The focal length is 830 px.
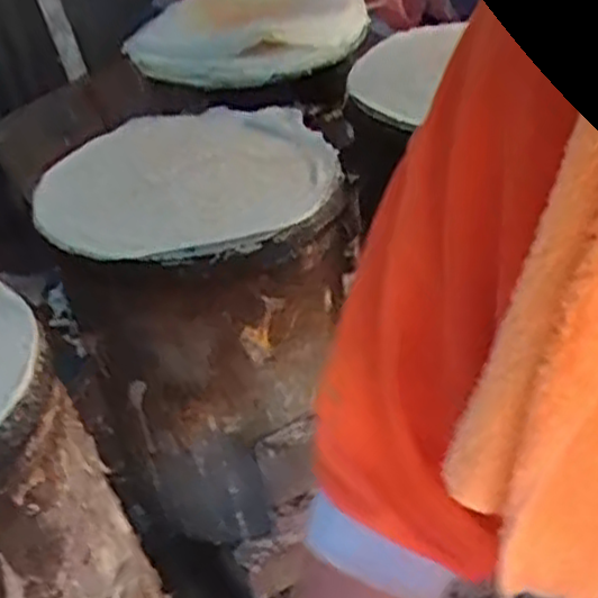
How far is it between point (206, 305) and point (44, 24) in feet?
3.678

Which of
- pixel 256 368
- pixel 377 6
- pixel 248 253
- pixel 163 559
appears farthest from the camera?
pixel 377 6

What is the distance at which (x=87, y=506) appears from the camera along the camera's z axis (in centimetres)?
87.9

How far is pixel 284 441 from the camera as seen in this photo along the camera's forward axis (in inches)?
42.65

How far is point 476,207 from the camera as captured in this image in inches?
10.90

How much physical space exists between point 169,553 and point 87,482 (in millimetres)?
631

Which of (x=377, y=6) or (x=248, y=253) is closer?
(x=248, y=253)

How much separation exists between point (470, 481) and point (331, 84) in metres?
1.011

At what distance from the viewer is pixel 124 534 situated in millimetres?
973

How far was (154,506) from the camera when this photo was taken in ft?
4.771

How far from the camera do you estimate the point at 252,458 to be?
3.548 ft

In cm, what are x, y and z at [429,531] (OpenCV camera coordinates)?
(6.2, 11.0, 38.6)

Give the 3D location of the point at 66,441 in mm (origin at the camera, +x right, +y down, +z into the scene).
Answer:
(-239, 147, 846)

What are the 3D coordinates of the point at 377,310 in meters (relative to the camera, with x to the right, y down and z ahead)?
(0.032, 0.005, 0.341)

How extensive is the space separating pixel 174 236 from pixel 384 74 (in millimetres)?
405

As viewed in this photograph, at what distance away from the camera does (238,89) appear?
3.822 ft

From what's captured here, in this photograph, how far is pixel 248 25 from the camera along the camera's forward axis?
1.262 meters

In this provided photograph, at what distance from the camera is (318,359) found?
1.046m

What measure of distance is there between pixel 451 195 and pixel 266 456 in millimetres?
841

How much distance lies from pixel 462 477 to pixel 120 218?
27.09 inches

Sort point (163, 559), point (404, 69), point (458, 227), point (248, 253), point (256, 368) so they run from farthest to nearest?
point (163, 559), point (404, 69), point (256, 368), point (248, 253), point (458, 227)

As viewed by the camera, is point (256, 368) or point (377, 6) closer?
point (256, 368)
